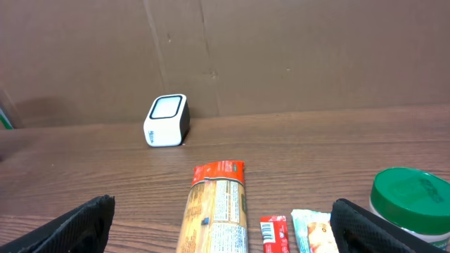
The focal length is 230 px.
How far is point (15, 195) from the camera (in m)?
0.447
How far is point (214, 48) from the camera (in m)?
0.573
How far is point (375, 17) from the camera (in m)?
0.478
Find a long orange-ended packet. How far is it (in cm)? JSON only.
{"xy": [213, 232], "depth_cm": 26.3}
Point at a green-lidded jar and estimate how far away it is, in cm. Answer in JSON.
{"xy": [410, 196], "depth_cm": 21.0}
